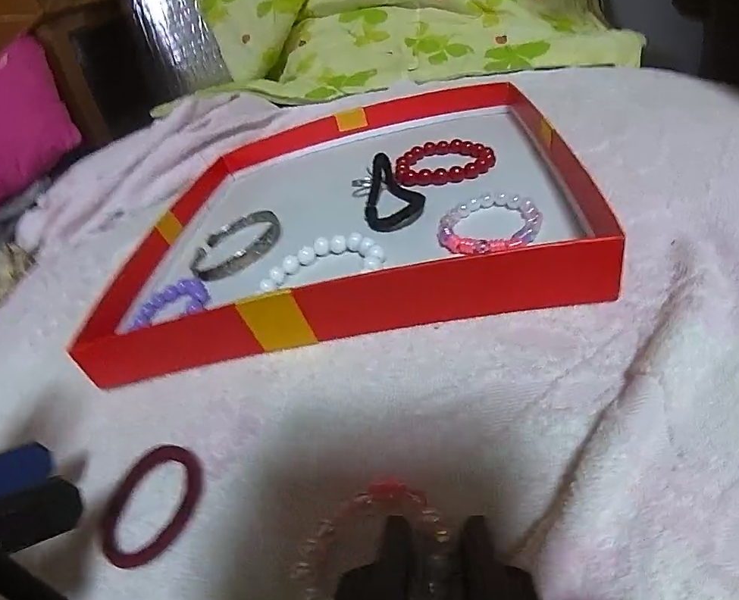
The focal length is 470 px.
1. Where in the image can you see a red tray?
(423, 311)
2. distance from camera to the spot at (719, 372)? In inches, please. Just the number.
5.0
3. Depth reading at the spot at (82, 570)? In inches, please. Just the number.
5.6
